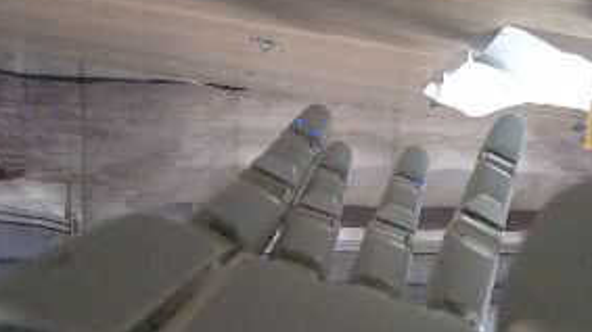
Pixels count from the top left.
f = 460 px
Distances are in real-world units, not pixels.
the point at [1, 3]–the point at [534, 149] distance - 0.697 m
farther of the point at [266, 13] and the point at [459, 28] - The point at [266, 13]
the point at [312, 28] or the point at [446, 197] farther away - The point at [446, 197]
